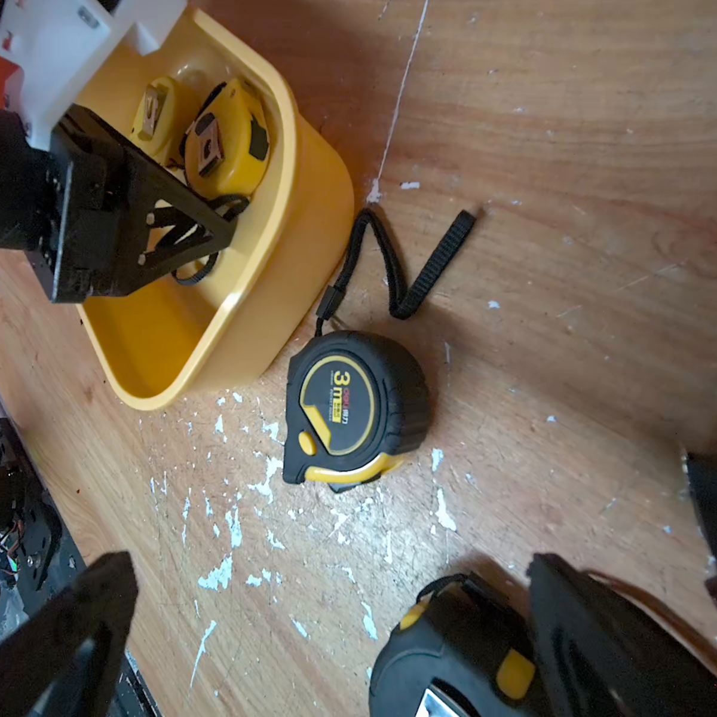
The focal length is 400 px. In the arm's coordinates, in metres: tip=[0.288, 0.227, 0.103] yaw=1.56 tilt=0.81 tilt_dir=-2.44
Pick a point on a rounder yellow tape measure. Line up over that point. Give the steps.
Rounder yellow tape measure: at (355, 389)
Spot straight below the gripper: (462, 502)
Gap right in the picture ≈ -0.029 m
Gap up in the picture ≈ 0.044 m
Picture right, in the arm's axes = (cos(yaw), sin(yaw)) = (cos(1.56), sin(1.56)) = (0.011, 1.000)
Picture up, in the arm's axes = (-sin(yaw), cos(yaw)) = (-1.000, 0.011)
Move = gap right × picture right + gap up × picture up = -0.029 × (0.011, 1.000) + 0.044 × (-1.000, 0.011) = (-0.044, -0.029) m
New position = tip + move = (0.288, 0.227) + (-0.044, -0.029) = (0.244, 0.198) m
Distance to move = √((-0.044)² + (-0.029)²) = 0.053 m
Lined up already (within 0.02 m)? 0.053 ≥ 0.02, so no
